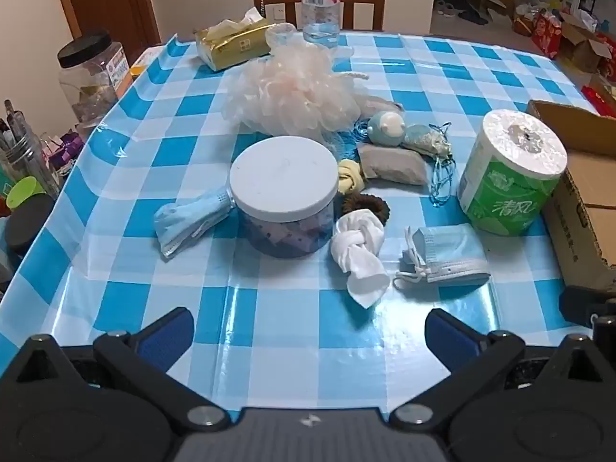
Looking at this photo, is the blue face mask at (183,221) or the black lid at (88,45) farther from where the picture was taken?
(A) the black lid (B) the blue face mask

(A) the black lid

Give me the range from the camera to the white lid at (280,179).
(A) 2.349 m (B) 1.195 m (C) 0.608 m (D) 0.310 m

(D) 0.310 m

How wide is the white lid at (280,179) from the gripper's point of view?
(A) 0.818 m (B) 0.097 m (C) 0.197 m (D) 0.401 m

(B) 0.097 m

